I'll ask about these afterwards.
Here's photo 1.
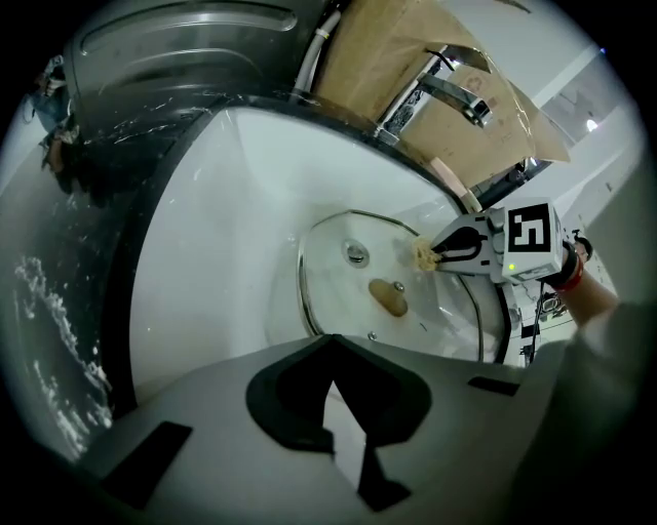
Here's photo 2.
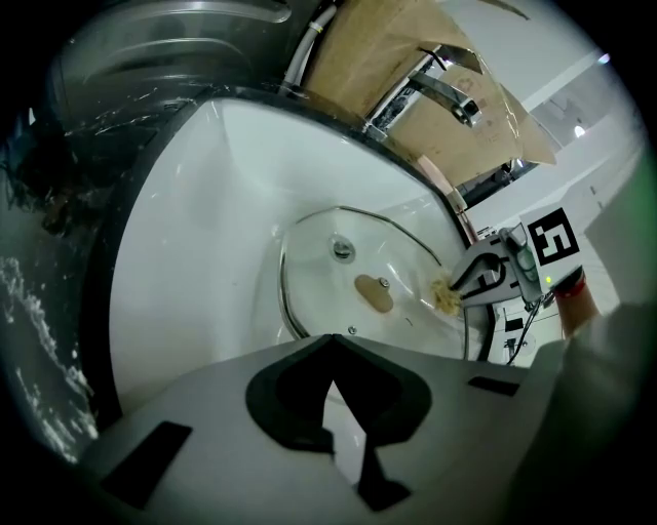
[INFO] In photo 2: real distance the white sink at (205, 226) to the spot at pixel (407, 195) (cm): 34.3
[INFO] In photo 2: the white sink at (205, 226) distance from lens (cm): 9.9
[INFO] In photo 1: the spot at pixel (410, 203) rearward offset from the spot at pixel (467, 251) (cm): 9.2
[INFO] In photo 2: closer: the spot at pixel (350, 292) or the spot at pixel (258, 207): spot at pixel (258, 207)
